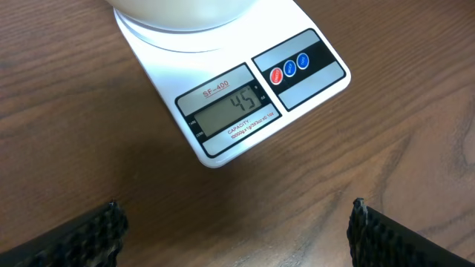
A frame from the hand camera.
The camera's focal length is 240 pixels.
0.3 inches of clearance, enough for the display near (238, 104)?
1: No
2: Yes

1

How much length does the display near (238, 104) have?
1: 0.3 inches
2: 2.0 inches
3: 1.0 inches
4: 0.5 inches

2

In this picture, how far from the camera is the white digital scale?
1: 3.6 inches
2: 2.4 inches
3: 7.8 inches
4: 5.3 inches

3

camera to the display near (238, 104) distance pls
1: 14.4 inches
2: 7.5 inches
3: 3.9 inches
4: 2.0 inches

2

